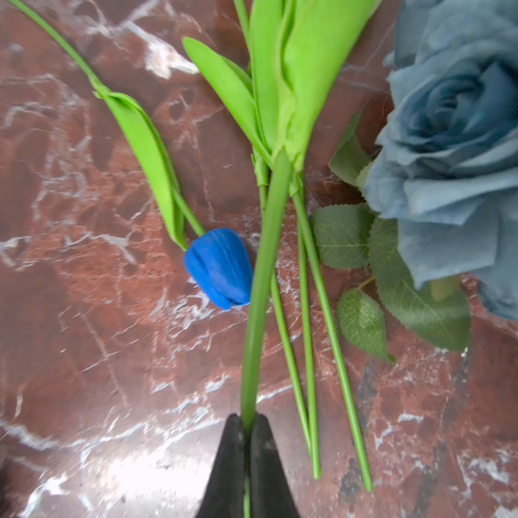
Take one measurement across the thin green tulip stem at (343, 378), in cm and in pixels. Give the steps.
Actual size ≈ 17.4 cm
Opposite edges: (295, 193), (372, 490)
Apparent size = sqrt((372 - 295)^2 + (490 - 193)^2) = 307 px
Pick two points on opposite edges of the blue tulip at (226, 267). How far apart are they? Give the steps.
Actual size ≈ 3.2 cm
Opposite edges: (201, 288), (247, 251)
Apparent size = sqrt((247 - 201)^2 + (288 - 251)^2) = 59 px
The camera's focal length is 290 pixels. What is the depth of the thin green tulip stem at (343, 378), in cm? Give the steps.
Distance from the camera = focal length * actual size / apparent size = 290 * 17.4 / 307 = 16.4 cm
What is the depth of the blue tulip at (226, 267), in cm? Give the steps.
Distance from the camera = focal length * actual size / apparent size = 290 * 3.2 / 59 = 15.7 cm
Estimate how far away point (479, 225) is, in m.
0.10
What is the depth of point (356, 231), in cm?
15.4
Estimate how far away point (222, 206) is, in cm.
19.0
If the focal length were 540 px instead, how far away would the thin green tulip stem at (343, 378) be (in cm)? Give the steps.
Distance from the camera = focal length * actual size / apparent size = 540 * 17.4 / 307 = 30.6 cm
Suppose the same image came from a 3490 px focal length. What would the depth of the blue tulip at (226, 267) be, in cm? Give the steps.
Distance from the camera = focal length * actual size / apparent size = 3490 * 3.2 / 59 = 189.3 cm
